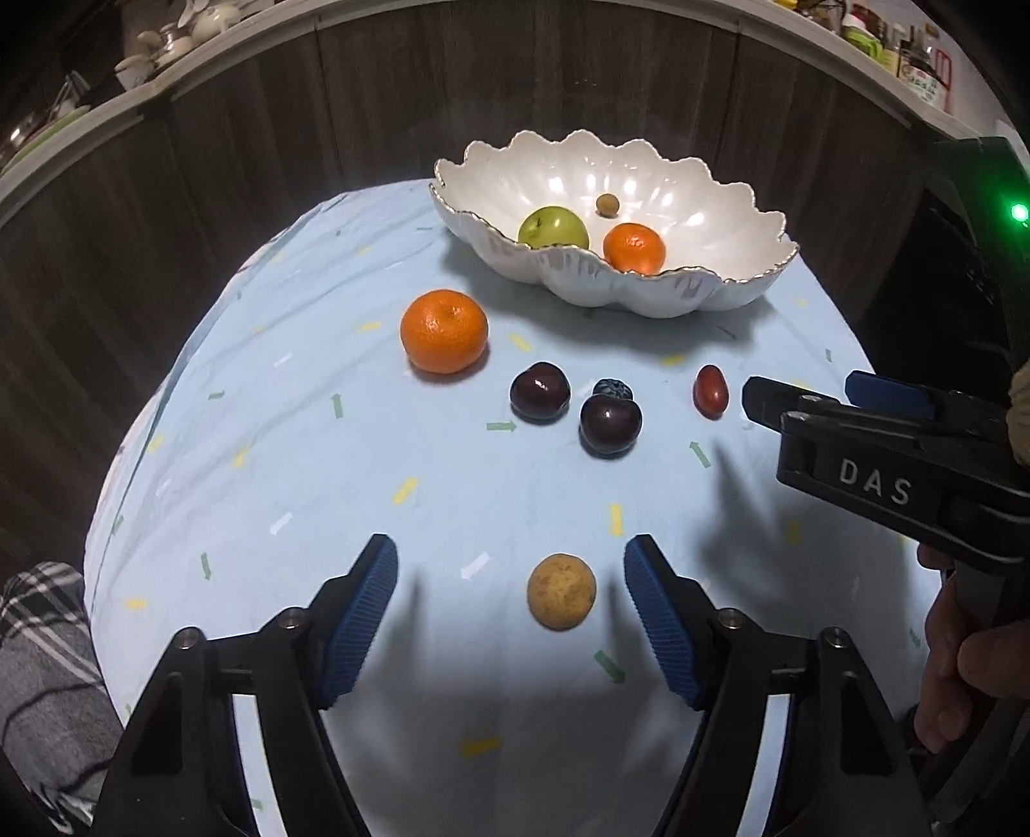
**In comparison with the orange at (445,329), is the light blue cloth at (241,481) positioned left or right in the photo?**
left

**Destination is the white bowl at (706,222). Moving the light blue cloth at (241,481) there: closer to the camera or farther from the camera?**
farther

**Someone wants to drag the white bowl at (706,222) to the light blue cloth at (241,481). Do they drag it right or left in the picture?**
left

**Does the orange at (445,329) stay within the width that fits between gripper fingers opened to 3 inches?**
yes

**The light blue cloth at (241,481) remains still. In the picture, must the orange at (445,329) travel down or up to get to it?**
down

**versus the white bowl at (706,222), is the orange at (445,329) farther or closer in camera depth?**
closer

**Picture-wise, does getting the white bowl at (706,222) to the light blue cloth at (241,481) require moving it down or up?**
down

